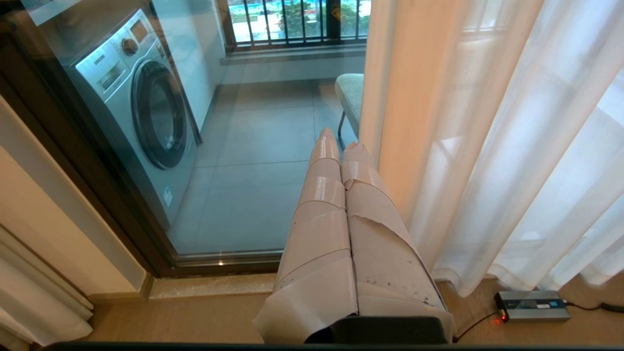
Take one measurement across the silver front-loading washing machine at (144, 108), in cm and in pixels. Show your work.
Actual span: about 45.0 cm
Edges: (103, 38), (187, 183)
Apparent span = sqrt((187 - 103)^2 + (183 - 38)^2) = 168 px
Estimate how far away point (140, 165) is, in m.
0.956
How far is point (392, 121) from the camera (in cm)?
58.1
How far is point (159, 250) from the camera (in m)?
1.204
